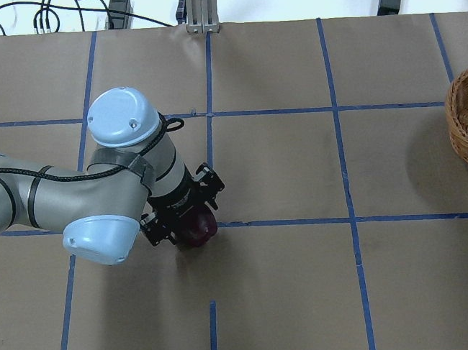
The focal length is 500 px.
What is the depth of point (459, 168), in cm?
90.5
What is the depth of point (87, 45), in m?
1.079
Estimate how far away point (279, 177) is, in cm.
91.5
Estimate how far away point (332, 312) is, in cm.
80.7
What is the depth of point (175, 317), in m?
0.819
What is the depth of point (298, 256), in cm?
85.1
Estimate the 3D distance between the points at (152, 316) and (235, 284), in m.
0.146
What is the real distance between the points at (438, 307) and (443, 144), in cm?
31.6
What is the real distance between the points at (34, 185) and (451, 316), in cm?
65.5
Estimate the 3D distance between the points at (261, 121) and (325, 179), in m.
0.171
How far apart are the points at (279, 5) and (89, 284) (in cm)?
81.4
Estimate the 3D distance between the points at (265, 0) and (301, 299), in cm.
77.0
